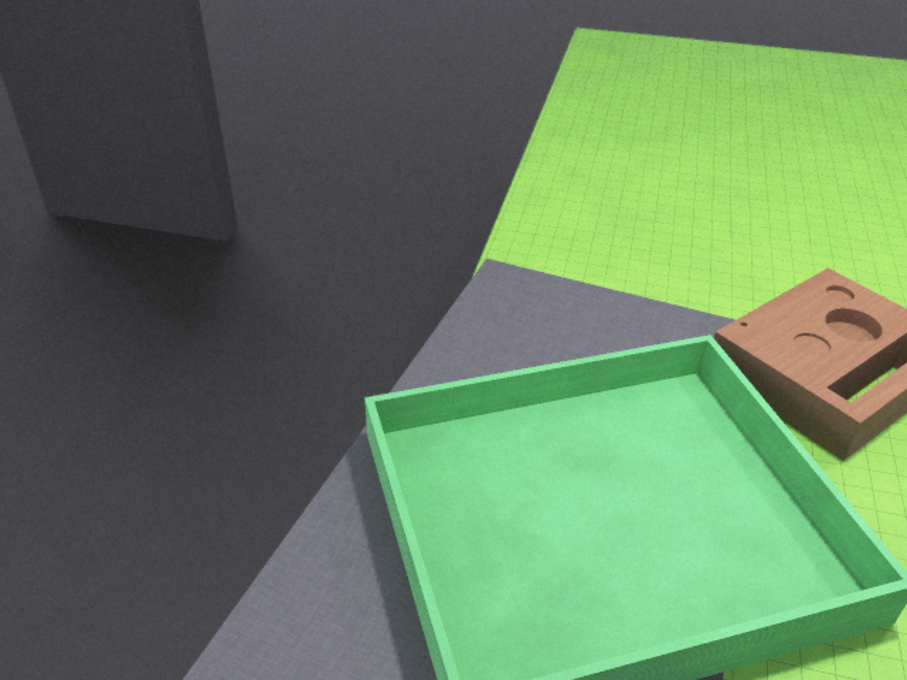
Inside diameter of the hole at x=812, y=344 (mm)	32
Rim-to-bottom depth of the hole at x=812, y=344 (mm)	3
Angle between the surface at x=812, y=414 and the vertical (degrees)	0
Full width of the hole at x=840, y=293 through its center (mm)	26
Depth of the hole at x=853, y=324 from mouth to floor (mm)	16
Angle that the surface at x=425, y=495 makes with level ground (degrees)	0
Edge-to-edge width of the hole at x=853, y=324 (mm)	49
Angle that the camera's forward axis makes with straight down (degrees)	51
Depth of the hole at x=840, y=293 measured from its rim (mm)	6
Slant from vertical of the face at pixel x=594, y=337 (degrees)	90
